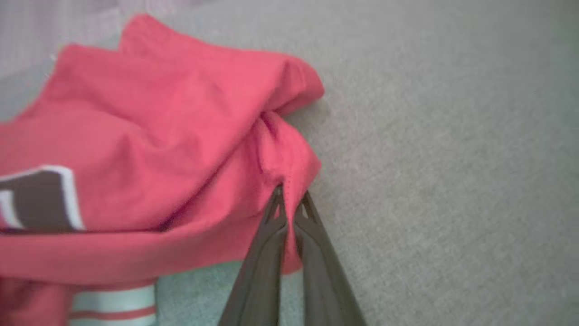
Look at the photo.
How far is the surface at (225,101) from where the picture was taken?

0.113 m.

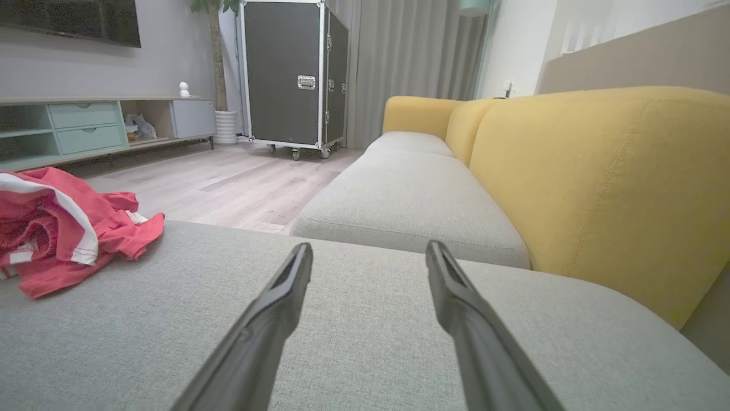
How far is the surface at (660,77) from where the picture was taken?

0.728 m.

